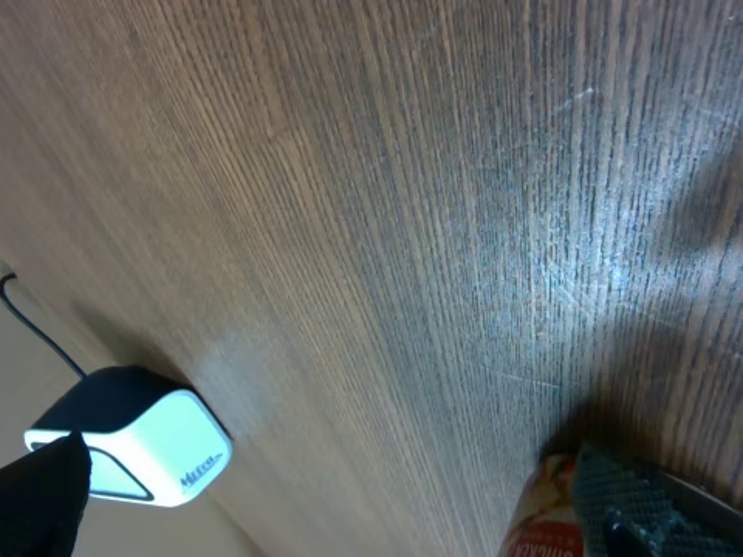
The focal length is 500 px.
Prompt: From the wrist camera's view, if the gripper slides left, is it moving toward or away from the jar located at x=554, y=512?
Response: away from

Prompt: If the image were cropped to keep only x < width / 2, would the scanner located at x=133, y=441 be cut out?
Response: no

Prompt: From the camera's view, which of the two is not the rightmost: the jar located at x=554, y=512 or the scanner located at x=133, y=441?
Response: the scanner

